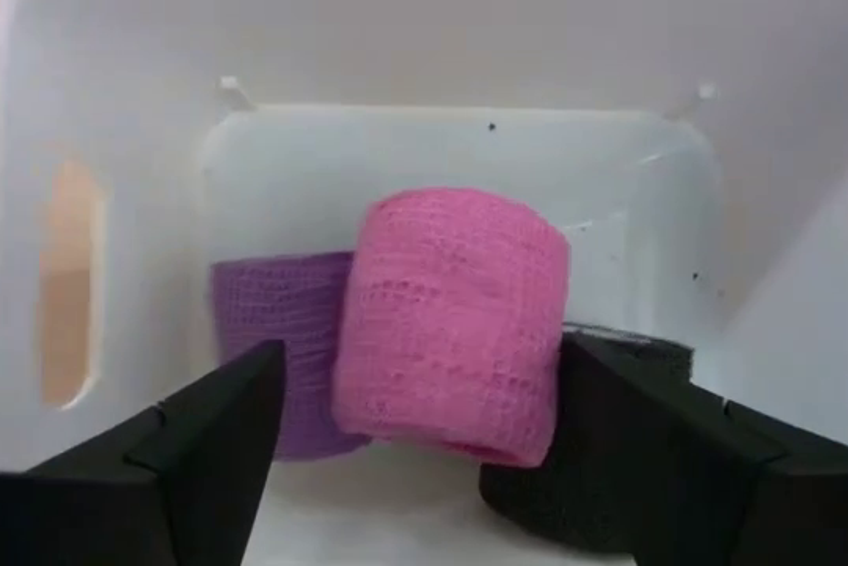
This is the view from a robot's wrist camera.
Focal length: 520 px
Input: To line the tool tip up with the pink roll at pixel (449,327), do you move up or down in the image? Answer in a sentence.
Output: Seen from the hand camera, aiming at the pink roll at pixel (449,327) calls for a shift up.
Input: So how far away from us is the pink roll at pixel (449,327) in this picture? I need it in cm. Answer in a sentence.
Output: Seen from the camera, the pink roll at pixel (449,327) lies at a depth of 10.1 centimetres.
